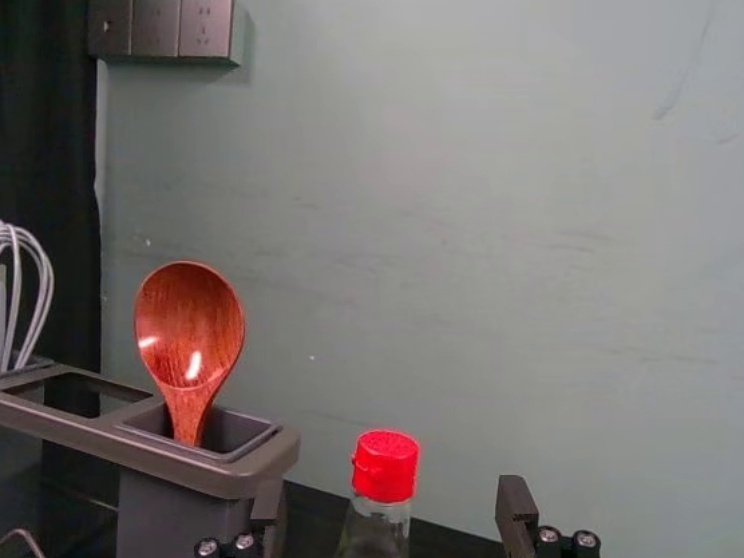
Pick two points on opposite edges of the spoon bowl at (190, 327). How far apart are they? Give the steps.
Physical size ≈ 5.6 cm
Edges: (147, 369), (244, 329)
Apparent size = √((244 − 147)² + (369 − 329)²) = 105 px
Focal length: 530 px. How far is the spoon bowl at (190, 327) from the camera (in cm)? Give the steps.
Distance from the camera = focal length × physical size ÷ apparent size = 530 × 5.6 ÷ 105 = 28.3 cm
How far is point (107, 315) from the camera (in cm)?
96.1
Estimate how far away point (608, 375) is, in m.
0.718
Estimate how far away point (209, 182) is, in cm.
86.5
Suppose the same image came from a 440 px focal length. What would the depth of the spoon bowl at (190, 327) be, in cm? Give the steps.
Distance from the camera = focal length × physical size ÷ apparent size = 440 × 5.6 ÷ 105 = 23.5 cm
